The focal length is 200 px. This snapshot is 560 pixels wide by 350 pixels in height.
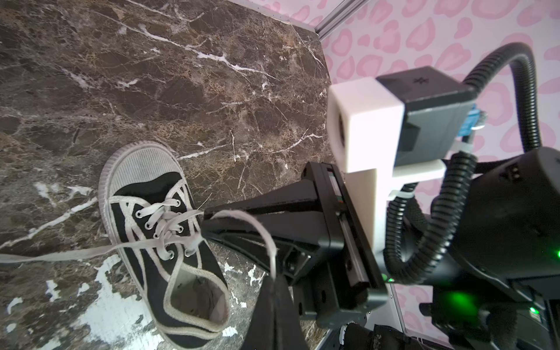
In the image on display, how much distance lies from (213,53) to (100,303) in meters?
0.383

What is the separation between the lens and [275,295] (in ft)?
0.257

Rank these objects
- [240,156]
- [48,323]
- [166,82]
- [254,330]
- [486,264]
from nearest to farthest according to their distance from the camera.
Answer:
[254,330]
[486,264]
[48,323]
[166,82]
[240,156]

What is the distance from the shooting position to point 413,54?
51.6cm

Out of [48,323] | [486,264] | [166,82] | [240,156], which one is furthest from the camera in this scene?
[240,156]

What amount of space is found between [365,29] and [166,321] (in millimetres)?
764

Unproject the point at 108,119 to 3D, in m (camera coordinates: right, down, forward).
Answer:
(-0.207, -0.065, 0.250)

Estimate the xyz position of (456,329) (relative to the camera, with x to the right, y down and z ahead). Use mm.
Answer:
(133, 104, 140)

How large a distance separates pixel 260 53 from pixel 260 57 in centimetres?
1.0

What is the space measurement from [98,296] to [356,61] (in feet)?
2.493

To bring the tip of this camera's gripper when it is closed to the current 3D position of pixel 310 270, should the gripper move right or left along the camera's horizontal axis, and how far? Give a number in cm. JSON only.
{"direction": "right", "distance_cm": 2.8}

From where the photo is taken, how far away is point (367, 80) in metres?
0.084

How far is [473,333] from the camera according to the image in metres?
0.135

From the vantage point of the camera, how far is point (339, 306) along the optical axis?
11.1cm

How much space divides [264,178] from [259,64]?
23.8 centimetres

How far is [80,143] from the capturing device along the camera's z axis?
22.9 centimetres

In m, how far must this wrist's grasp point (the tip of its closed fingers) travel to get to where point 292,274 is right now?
0.048

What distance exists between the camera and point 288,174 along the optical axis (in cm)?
43.8

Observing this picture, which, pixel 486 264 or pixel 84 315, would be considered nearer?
pixel 486 264

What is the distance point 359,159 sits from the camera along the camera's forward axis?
8.1 cm

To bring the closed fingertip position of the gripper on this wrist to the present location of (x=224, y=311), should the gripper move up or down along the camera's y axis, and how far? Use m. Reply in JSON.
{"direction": "down", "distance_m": 0.102}

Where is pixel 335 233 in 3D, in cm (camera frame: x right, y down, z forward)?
(3.8, 3.2, 11.6)

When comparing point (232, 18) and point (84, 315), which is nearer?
point (84, 315)

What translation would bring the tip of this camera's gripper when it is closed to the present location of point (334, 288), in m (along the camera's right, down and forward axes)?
(0.038, 0.013, 0.023)

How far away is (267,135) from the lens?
41.6 cm

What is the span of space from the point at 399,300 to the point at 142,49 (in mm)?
945

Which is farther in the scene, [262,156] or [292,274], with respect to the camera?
[262,156]
